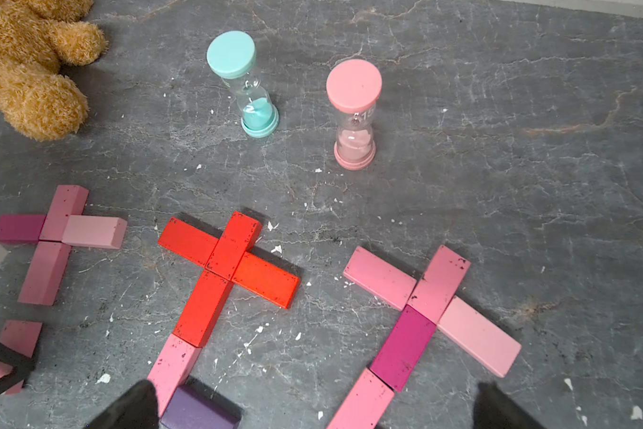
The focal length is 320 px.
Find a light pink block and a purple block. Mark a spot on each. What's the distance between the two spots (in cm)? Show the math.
Light pink block: pixel (464, 324), depth ≈ 26.4 cm
Purple block: pixel (401, 351), depth ≈ 26.4 cm
Difference in the image plane ≈ 5.7 cm
Depth difference = 26.4 - 26.4 = 0.0 cm
Distance = √(difference in the image plane² + depth difference²) = √(5.7² + 0.0²) = 5.7 cm
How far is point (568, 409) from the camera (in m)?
0.25
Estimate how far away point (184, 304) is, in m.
0.31
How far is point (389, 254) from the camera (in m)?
0.30
